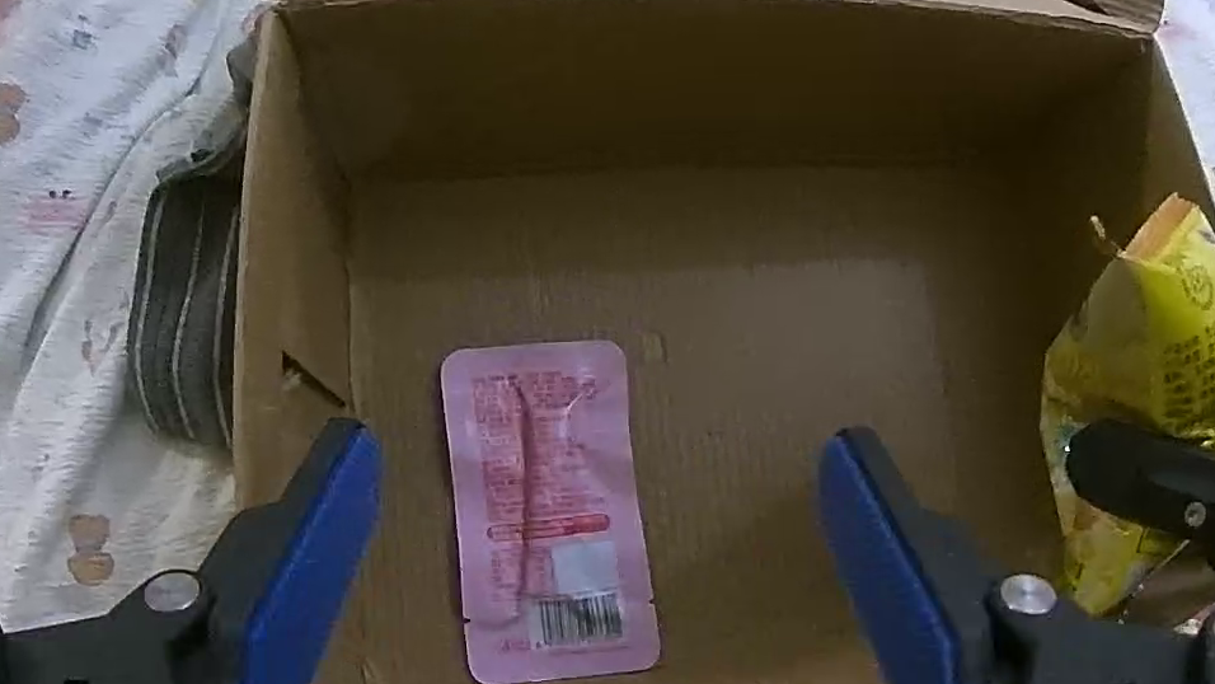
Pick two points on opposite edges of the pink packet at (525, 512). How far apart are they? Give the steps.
Real span ≈ 5.8 cm
Endpoints: (455, 520), (639, 501)
Apparent span = √((639 − 455)² + (520 − 501)²) = 185 px
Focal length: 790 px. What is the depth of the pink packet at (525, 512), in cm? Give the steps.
Distance from the camera = focal length × real span / apparent span = 790 × 5.8 / 185 = 24.8 cm
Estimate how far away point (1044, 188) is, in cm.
28.1
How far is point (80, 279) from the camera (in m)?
0.268
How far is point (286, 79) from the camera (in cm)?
18.4
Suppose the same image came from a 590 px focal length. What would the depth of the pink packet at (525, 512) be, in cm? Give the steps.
Distance from the camera = focal length × real span / apparent span = 590 × 5.8 / 185 = 18.5 cm
